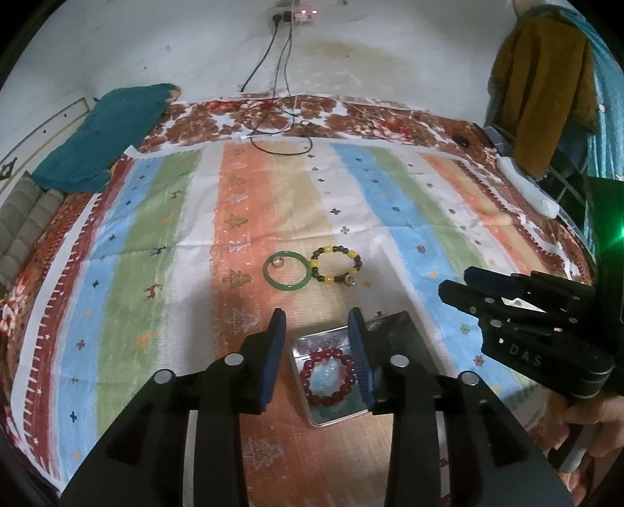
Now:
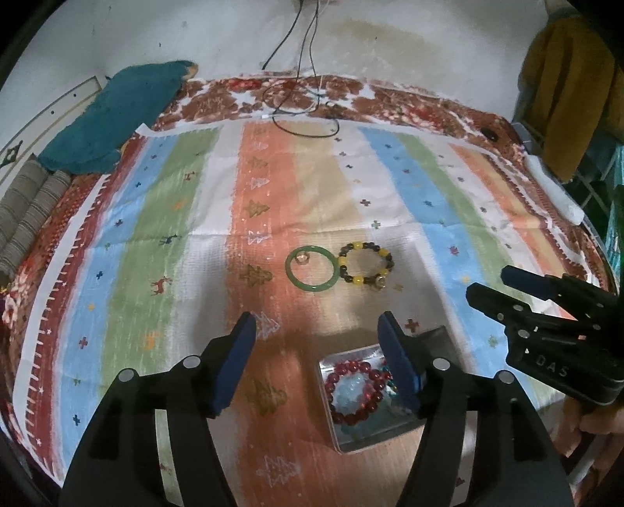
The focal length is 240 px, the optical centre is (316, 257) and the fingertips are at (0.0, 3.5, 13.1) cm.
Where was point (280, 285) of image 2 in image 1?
[259, 286]
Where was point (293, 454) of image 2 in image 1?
[275, 436]
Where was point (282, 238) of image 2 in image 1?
[260, 245]
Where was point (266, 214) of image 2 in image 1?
[245, 226]
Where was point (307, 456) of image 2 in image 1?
[289, 438]
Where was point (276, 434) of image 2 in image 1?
[259, 418]
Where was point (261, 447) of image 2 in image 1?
[245, 431]
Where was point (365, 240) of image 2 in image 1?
[335, 244]
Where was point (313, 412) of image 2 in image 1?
[293, 396]
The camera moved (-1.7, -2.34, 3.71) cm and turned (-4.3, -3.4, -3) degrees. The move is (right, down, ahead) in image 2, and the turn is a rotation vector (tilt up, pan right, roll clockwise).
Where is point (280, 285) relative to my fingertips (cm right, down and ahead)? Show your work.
Match in image 1: (259, 286)
Lens distortion: small
With the camera's turn undone = (259, 286) rotated by (4.3, 3.4, 3) degrees = (273, 265)
Disparity in y = 265 - 285 = -20 px
Pixels from centre = 265 - 257 = 8 px
Depth = (focal length * move down - pixels from centre * move ahead) / disparity = (240 * (-2.34) - 8 * 3.71) / (-20) = (-561.6 - 29.68) / (-20) = -591.28 / (-20) = 29.6 cm
Right of the camera = (x - centre x) * depth / focal length = (280 - 316) * 29.6 / 240 = -4.4 cm
Down from the camera = (y - centre y) * depth / focal length = (285 - 257) * 29.6 / 240 = 3.5 cm
From the fingertips = (right, down, depth) - fingertips = (-4.4, 3.5, 29.6) - (0.0, 3.5, 13.1) = (-4.4, 0.0, 16.5) cm
If I closed now, would that point be between the fingertips? no
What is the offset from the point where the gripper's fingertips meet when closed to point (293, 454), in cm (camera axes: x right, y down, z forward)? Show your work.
Match in image 1: (275, 436)
Lens distortion: too large to triangulate
Depth by eye ≈ 17.7 cm
Right of the camera ≈ -2.3 cm
Down from the camera ≈ 19.4 cm
From the fingertips = (right, down, depth) - fingertips = (-2.3, 19.4, 17.7) - (0.0, 3.5, 13.1) = (-2.3, 15.9, 4.6) cm
If I closed now, would that point be between the fingertips? no
